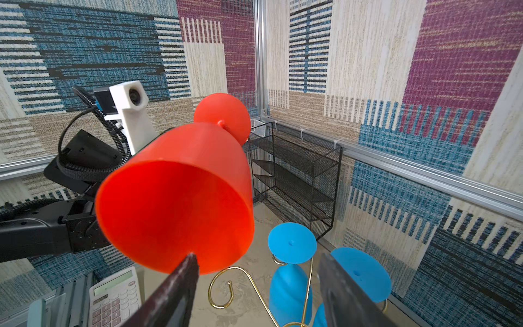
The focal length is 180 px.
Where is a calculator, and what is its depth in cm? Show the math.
Pixel: (115, 297)
Opposite edges: (89, 296), (140, 296)
Apparent size = 140 - 89 = 51 px
Real size ~ 14.5 cm
Distance from the camera = focal length * real size / apparent size = 180 * 14.5 / 51 = 51.2 cm
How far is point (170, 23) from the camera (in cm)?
54.5
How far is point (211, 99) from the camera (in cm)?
22.8
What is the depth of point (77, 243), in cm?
26.1
